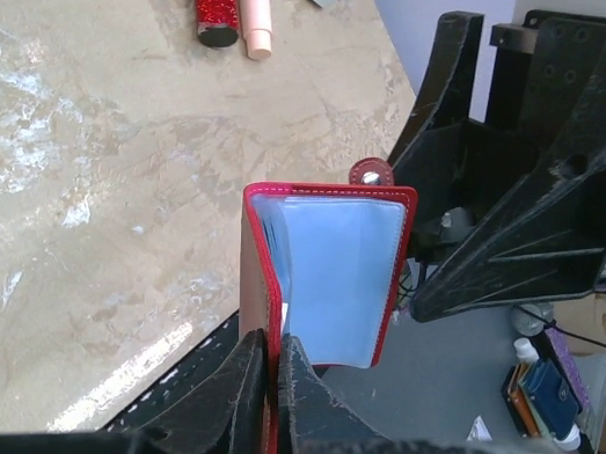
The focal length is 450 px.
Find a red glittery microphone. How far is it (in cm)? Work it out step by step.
Location: (221, 15)
Endpoints: (197, 16), (236, 13)
Size in the image = √((236 − 197)² + (16 − 13)²) = 39 px
True size ≈ 3.7 cm
Depth = focal length × true size / size in the image = 450 × 3.7 / 39 = 42.7 cm
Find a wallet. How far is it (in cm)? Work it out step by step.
Location: (548, 392)
Endpoints: (532, 366), (571, 426)
Size in the image = √((571 − 532)² + (426 − 366)²) = 72 px
True size ≈ 11.1 cm
Depth = focal length × true size / size in the image = 450 × 11.1 / 72 = 69.4 cm
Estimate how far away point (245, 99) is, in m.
0.467
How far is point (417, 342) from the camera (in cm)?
59.2
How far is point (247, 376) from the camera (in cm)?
10.2
